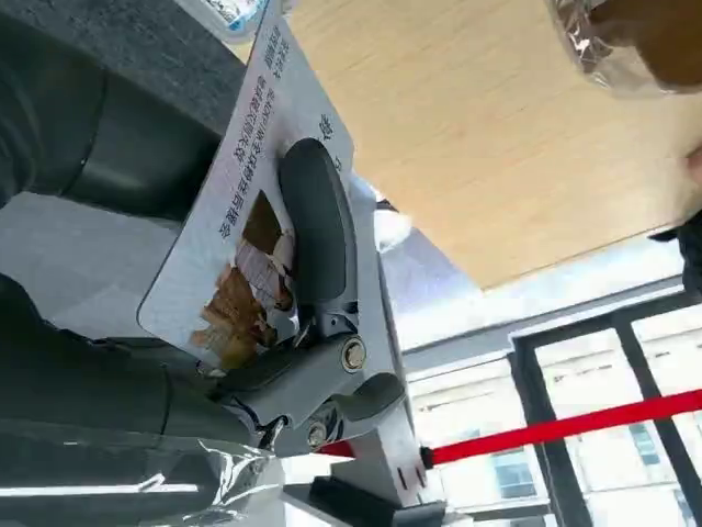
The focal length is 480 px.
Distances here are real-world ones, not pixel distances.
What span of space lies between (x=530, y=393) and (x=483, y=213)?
121.73 inches

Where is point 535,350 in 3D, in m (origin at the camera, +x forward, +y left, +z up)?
(3.355, -1.270, -0.604)

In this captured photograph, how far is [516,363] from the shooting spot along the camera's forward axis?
3317mm

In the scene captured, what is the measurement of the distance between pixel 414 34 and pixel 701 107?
237 mm

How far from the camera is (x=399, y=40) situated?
0.256 meters

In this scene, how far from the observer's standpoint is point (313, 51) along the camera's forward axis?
253 mm

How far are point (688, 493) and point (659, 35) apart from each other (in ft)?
10.869

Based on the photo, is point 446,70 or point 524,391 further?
point 524,391

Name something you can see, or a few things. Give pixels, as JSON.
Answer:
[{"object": "white card", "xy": [236, 246]}]

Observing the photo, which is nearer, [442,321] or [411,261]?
[411,261]

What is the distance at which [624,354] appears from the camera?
3.083 m

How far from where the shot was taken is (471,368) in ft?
11.539

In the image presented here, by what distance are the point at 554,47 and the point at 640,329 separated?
333.5cm

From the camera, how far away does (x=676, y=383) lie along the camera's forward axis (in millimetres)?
2917

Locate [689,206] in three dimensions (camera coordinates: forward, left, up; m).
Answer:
(0.486, -0.331, 0.055)

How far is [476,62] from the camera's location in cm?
27.8

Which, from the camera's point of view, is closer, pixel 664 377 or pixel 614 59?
pixel 614 59

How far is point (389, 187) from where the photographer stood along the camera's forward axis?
14.64 inches
